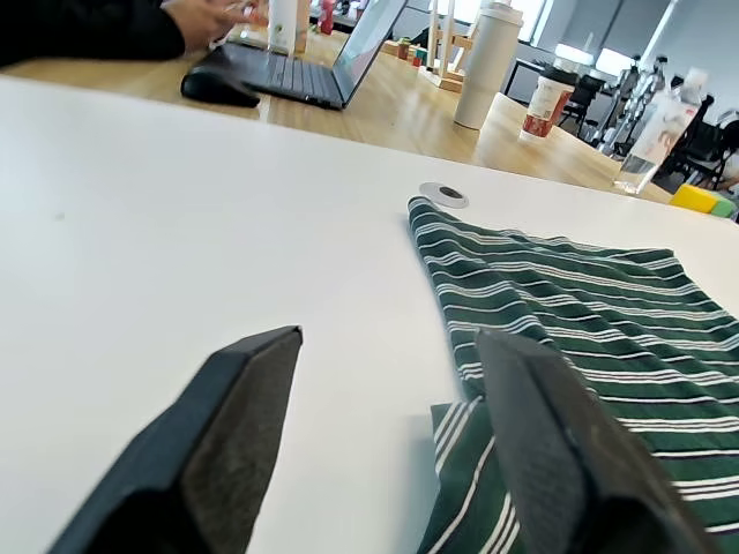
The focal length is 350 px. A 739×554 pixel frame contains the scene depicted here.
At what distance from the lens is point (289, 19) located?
742mm

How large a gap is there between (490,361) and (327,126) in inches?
18.77

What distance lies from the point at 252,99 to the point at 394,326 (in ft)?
1.305

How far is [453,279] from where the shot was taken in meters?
0.254

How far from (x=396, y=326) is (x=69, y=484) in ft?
0.515

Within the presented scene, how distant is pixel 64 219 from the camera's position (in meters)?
0.209

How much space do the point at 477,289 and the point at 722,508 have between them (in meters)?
0.171

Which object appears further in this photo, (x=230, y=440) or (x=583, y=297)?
(x=583, y=297)

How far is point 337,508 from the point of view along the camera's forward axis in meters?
0.132

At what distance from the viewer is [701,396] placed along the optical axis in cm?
22.0

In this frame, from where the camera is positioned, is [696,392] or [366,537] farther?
[696,392]

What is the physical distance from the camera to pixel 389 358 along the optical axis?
193 mm

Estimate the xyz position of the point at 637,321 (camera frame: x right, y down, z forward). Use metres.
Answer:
(0.206, 0.017, 0.277)

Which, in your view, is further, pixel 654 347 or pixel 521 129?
pixel 521 129

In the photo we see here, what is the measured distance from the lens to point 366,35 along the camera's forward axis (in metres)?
0.587

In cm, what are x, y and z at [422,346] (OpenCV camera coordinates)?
(2.6, 2.8, 20.5)

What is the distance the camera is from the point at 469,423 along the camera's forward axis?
0.153m

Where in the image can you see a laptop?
(352,66)
